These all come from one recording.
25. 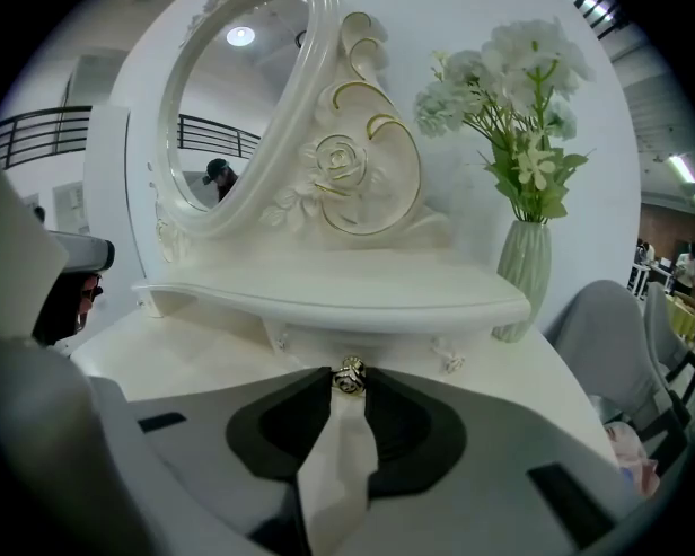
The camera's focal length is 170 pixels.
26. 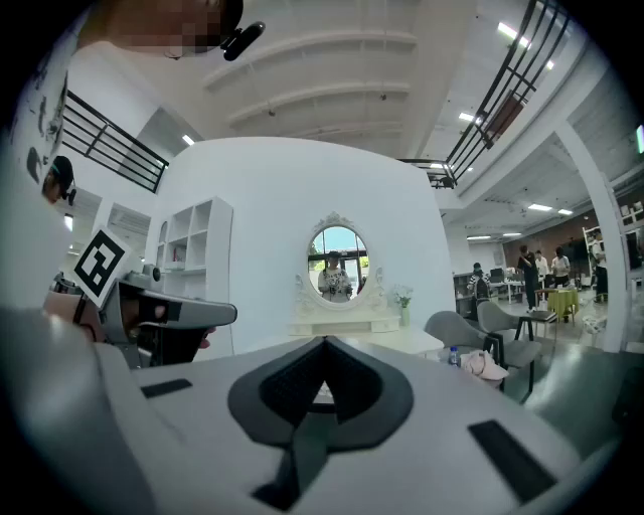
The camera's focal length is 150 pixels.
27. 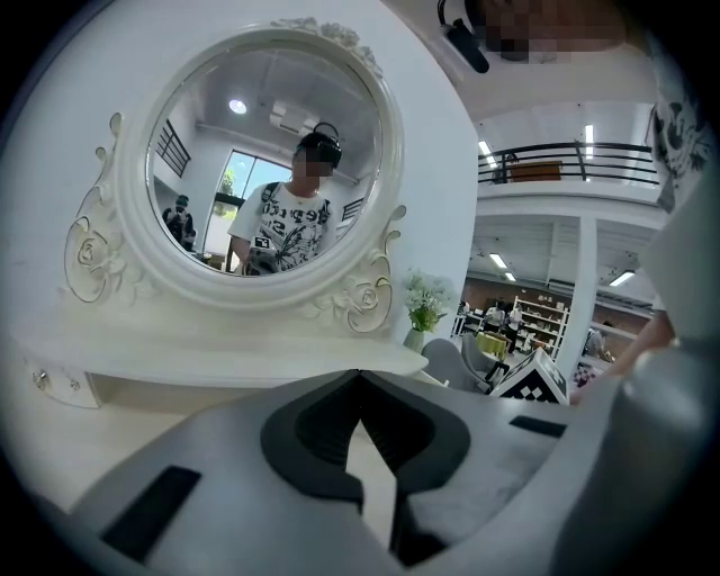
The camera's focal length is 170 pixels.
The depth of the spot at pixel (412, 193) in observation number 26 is 112.6 centimeters.
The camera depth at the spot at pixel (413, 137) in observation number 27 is 37.4 centimeters.
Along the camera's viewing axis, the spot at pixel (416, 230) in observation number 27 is 44.7 centimeters out.
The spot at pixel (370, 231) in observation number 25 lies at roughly 18.7 centimeters from the camera.
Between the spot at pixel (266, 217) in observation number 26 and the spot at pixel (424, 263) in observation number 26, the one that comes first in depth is the spot at pixel (424, 263) in observation number 26.
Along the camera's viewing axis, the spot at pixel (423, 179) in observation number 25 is 15.0 centimeters out.
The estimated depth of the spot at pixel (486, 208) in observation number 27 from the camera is 221.3 centimeters.
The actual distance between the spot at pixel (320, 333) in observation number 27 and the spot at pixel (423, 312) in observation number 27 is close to 23.9 centimeters.
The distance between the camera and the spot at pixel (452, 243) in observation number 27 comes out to 61.8 centimeters.
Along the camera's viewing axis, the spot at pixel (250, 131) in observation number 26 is 347.2 centimeters out.
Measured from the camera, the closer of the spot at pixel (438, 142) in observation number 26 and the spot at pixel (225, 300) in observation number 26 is the spot at pixel (225, 300) in observation number 26.
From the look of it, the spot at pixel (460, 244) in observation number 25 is 16.7 centimeters from the camera.
